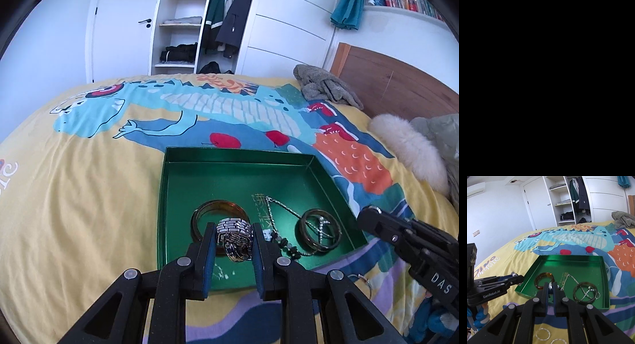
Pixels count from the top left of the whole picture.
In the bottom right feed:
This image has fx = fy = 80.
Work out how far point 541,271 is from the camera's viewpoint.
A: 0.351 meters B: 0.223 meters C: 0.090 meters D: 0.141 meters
A
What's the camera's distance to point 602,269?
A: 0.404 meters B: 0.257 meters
B
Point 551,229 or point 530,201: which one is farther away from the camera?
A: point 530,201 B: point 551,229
A
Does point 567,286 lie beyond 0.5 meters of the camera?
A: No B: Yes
A
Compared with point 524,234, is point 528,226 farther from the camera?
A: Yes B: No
A
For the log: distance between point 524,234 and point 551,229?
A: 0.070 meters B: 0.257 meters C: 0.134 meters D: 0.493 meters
D
